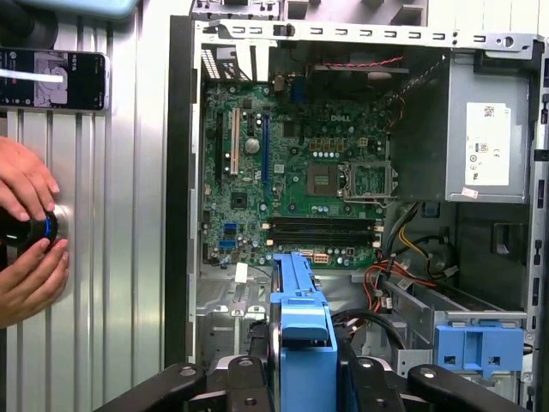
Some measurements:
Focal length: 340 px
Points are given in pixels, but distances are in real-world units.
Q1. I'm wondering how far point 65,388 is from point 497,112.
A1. About 63.0 cm

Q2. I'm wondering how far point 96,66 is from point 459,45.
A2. About 42.9 cm

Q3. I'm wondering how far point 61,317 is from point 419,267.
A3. About 50.4 cm

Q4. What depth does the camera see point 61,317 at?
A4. About 46.8 cm

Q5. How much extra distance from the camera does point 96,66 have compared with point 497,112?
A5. About 12.7 cm

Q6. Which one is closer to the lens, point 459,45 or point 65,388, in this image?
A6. Point 459,45

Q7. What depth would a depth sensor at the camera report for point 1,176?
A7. About 38.9 cm

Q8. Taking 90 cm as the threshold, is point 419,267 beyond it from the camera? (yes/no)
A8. No

